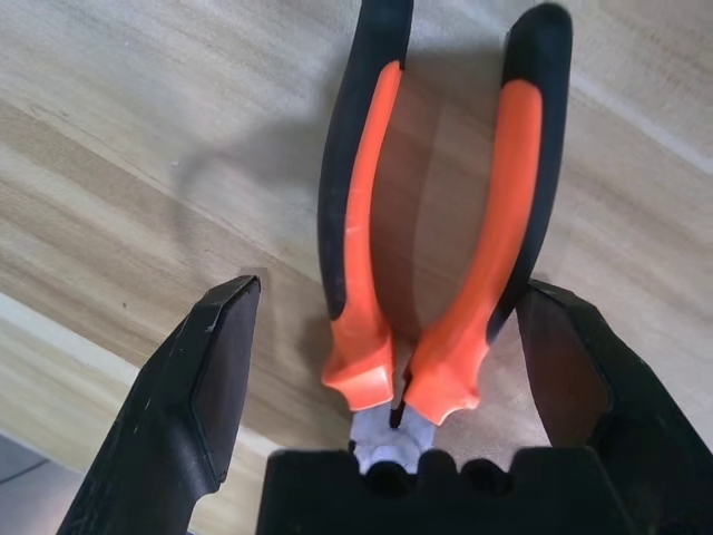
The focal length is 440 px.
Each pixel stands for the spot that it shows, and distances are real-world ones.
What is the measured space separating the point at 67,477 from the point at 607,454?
0.17 m

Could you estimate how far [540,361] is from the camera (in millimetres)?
107

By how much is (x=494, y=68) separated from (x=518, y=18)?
0.01m

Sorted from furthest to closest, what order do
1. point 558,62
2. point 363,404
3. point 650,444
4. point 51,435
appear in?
point 51,435 > point 363,404 > point 558,62 > point 650,444

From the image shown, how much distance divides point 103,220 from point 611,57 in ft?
0.46

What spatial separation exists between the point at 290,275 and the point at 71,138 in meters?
0.07

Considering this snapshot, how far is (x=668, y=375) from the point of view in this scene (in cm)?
12.4

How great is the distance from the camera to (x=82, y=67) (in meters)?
0.12

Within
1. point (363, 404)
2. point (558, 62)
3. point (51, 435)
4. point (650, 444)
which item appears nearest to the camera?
point (650, 444)

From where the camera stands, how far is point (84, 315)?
0.14 m

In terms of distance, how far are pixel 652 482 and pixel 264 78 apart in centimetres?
11.6

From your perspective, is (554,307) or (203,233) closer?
(554,307)

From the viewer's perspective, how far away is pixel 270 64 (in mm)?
112

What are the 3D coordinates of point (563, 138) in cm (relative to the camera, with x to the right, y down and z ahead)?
(4.8, -2.9, 10.1)

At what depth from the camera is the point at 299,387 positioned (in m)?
0.14

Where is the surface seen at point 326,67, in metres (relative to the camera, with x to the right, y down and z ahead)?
(-0.006, -0.049, 0.111)

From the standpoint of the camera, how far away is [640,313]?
0.394 ft

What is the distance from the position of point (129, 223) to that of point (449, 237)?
9.0cm

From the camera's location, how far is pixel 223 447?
8.8cm

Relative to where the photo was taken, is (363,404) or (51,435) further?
(51,435)

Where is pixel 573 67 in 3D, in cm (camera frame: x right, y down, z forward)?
(5.3, -4.7, 10.6)

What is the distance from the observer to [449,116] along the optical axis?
0.11 m
